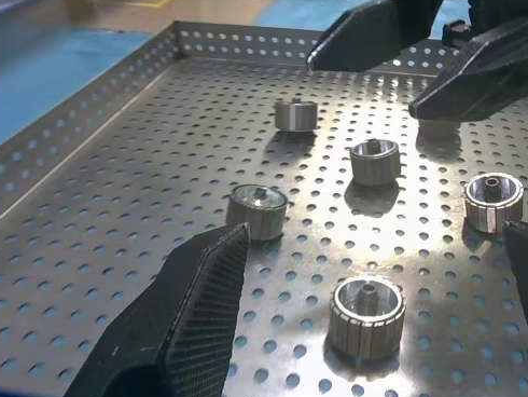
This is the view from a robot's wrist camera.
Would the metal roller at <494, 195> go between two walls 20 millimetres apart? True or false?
false
